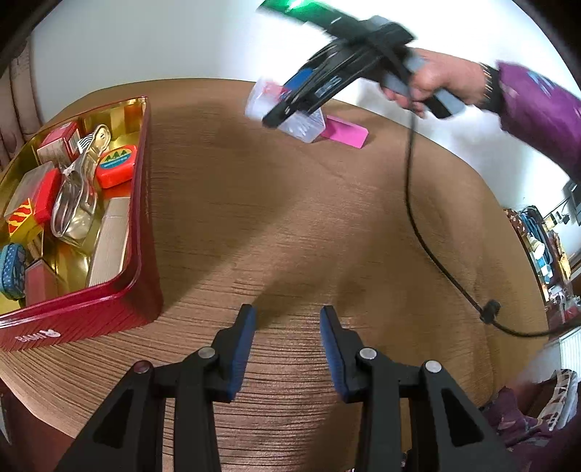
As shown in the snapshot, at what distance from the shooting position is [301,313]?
14.2cm

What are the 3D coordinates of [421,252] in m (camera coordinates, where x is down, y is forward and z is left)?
(0.001, 0.200, -0.136)

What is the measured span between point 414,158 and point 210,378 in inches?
16.53

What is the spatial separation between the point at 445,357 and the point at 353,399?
5.64 inches

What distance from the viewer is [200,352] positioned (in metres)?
0.074

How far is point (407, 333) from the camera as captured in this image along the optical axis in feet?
0.490

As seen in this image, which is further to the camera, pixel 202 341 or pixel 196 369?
pixel 202 341

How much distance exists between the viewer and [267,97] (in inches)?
6.45

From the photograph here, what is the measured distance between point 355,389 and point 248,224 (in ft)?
0.451

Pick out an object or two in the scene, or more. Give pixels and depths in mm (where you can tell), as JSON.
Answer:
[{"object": "pink flat block", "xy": [345, 131], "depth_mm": 261}, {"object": "orange tape measure", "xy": [117, 165], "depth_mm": 146}, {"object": "box", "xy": [301, 125], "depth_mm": 211}, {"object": "red tin", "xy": [142, 225]}, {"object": "clear scoop", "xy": [78, 196]}]

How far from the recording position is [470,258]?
0.729 feet

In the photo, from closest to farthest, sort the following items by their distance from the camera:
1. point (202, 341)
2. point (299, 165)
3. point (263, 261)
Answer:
point (202, 341), point (263, 261), point (299, 165)

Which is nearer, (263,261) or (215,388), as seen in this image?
(215,388)

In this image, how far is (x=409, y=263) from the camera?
0.619ft

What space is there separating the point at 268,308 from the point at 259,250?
1.70 inches

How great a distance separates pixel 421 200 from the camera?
255mm

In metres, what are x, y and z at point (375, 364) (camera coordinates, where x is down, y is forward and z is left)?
(0.039, 0.068, -0.031)

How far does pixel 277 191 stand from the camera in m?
0.197
